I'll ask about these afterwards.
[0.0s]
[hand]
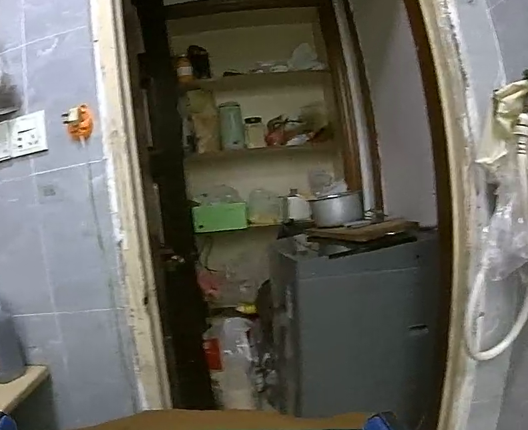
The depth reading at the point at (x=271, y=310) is 1.70 m.
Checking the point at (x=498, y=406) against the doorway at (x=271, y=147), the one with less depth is the point at (x=498, y=406).
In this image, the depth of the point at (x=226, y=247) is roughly 2.09 m.
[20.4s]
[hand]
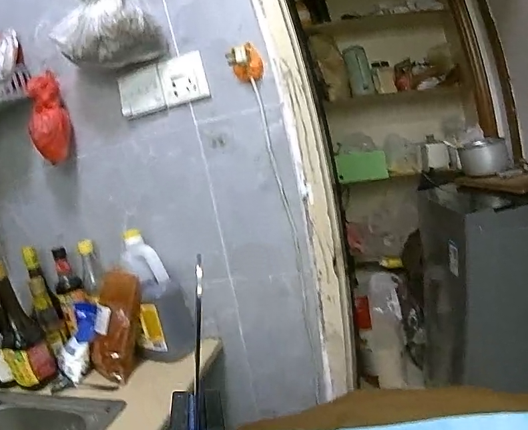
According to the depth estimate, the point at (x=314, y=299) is 0.75 m from the camera.
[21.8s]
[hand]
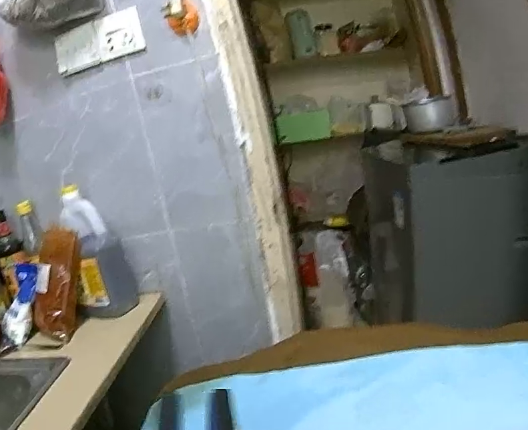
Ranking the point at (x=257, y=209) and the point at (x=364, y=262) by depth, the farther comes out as the point at (x=364, y=262).
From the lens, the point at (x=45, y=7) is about 0.57 m away.
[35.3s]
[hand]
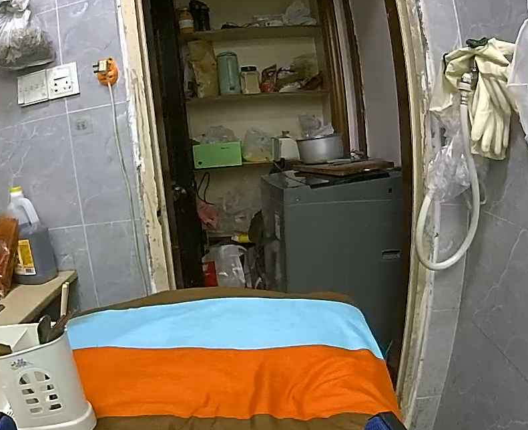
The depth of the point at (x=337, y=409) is 0.44 m.
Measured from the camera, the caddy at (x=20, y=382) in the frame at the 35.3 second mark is 0.35 m away.
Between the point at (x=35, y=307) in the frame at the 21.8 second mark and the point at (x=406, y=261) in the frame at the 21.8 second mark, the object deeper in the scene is the point at (x=406, y=261) in the frame at the 21.8 second mark.
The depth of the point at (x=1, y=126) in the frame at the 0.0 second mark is 0.72 m.
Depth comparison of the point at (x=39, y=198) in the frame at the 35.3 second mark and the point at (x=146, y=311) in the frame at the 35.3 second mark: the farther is the point at (x=39, y=198) in the frame at the 35.3 second mark.
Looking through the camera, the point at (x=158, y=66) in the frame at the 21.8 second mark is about 0.68 m away.
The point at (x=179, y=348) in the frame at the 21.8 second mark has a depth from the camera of 0.82 m.
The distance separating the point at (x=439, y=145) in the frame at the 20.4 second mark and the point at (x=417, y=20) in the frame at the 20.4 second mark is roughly 0.65 m.
